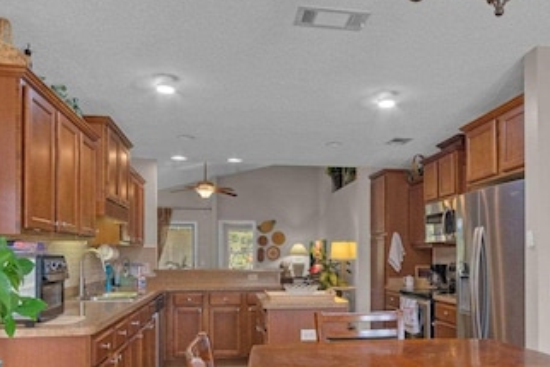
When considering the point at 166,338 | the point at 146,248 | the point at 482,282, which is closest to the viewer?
the point at 482,282

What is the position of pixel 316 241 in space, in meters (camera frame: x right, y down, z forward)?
(0.94, 1.29, 10.78)

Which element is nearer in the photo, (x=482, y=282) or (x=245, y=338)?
(x=482, y=282)

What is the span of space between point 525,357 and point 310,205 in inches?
378

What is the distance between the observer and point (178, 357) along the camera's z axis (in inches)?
208

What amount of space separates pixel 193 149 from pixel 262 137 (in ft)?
3.44

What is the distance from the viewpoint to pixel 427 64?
122 inches

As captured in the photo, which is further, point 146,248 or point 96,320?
point 146,248

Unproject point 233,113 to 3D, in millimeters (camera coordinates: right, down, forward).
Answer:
(-327, -557, 4283)

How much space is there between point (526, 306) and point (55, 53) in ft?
10.1

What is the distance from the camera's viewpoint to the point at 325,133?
4.84 m

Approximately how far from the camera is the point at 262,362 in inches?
67.6

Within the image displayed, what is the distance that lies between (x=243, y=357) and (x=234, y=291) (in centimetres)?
73

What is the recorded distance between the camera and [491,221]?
3192 millimetres

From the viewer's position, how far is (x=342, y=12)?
99.0 inches

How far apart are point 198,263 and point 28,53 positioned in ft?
27.7

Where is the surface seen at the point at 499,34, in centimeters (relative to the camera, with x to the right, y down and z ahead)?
(120, -78, 267)

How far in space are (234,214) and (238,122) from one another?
680 cm

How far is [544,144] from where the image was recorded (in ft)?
9.01

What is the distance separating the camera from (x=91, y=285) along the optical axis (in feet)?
15.6

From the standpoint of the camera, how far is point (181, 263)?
11.0 m

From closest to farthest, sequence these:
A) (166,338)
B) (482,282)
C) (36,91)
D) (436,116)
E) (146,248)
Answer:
(36,91), (482,282), (436,116), (166,338), (146,248)
